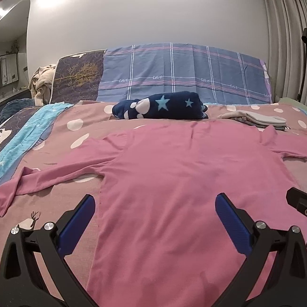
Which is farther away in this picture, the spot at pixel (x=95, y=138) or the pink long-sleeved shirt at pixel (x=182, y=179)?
The spot at pixel (x=95, y=138)

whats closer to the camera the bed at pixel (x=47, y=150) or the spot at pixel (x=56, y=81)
The bed at pixel (x=47, y=150)

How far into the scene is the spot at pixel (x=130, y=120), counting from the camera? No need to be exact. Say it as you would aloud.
Four hundred seventy-four millimetres

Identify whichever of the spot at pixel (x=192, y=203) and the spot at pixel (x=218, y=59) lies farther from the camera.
The spot at pixel (x=218, y=59)

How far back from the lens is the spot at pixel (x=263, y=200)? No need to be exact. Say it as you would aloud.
One hundred seventy-one millimetres

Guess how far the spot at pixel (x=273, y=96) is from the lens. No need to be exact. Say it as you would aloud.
Nine hundred eighty-four millimetres

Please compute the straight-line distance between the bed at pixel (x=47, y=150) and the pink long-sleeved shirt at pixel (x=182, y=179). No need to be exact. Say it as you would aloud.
Four hundred twenty-five millimetres

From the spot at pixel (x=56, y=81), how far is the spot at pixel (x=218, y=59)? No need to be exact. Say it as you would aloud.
One thousand three hundred forty-seven millimetres

